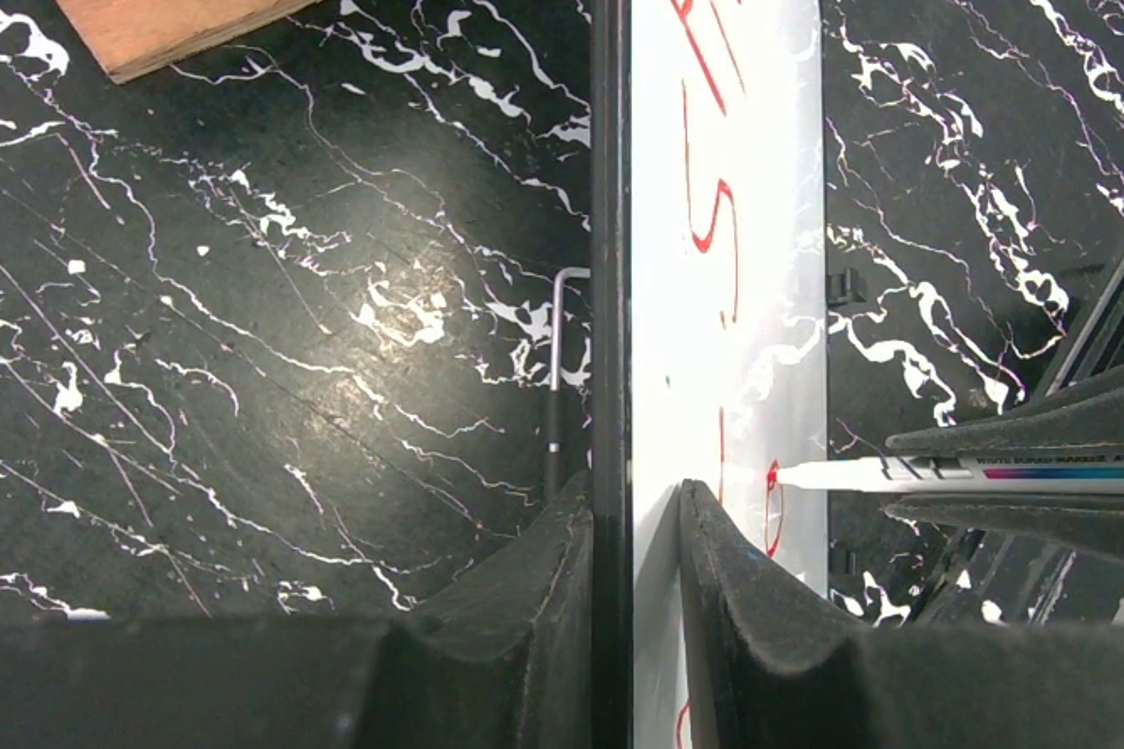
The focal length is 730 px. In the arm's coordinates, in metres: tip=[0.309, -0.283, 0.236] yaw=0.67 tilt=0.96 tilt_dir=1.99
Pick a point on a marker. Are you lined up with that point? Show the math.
Marker: pixel (1106, 474)
Where the gripper would land if lowered vertically: (500, 457)
Gap right in the image ≈ 0.095 m
Gap up in the image ≈ 0.002 m
Image right, in the arm's axes = (cos(yaw), sin(yaw)) = (cos(0.67), sin(0.67)) = (0.784, 0.621)
Image up, in the arm's axes = (-sin(yaw), cos(yaw)) = (-0.621, 0.784)
Move = gap right · image right + gap up · image up = 0.095 · (0.784, 0.621) + 0.002 · (-0.621, 0.784) = (0.073, 0.061) m
Goal = tip + move = (0.309, -0.283) + (0.073, 0.061) = (0.382, -0.222) m
Length of the move = √(0.073² + 0.061²) = 0.095 m
Lined up (within 0.02 m)? 0.095 ≥ 0.02, so no
